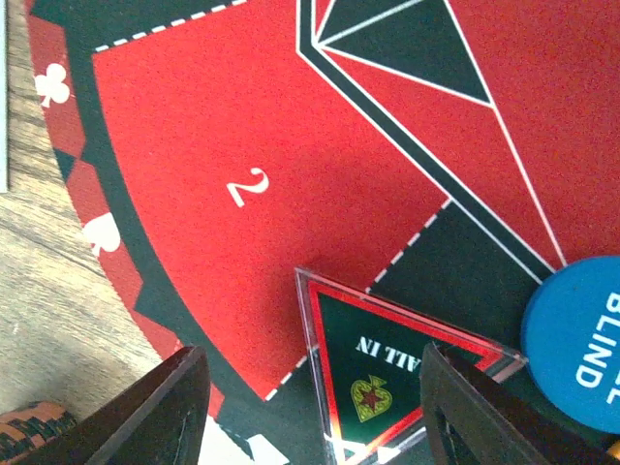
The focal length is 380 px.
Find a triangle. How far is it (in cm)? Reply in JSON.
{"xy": [459, 130], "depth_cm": 11.6}
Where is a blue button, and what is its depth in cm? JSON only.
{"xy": [572, 319], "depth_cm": 10.6}
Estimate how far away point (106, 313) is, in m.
0.138
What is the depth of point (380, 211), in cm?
11.9
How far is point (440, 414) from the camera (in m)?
0.082
